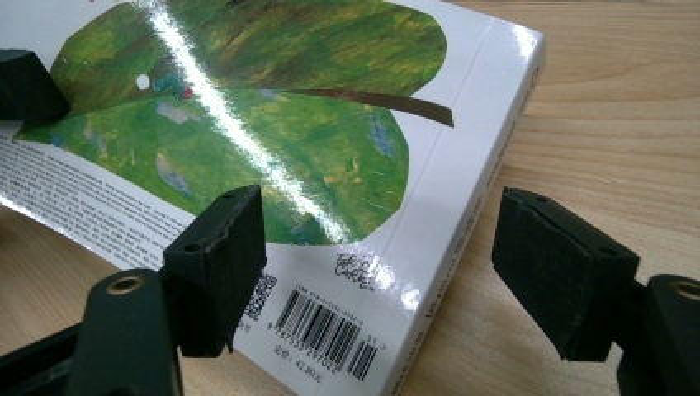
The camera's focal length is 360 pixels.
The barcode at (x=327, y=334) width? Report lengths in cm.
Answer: 1.2 centimetres
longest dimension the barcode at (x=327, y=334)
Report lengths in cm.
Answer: 2.1 centimetres
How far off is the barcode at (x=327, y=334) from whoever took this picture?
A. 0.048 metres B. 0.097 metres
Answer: B.
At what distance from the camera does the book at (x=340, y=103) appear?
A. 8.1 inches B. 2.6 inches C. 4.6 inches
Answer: C.
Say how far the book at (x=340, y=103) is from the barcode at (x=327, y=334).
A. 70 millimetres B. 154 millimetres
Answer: A.
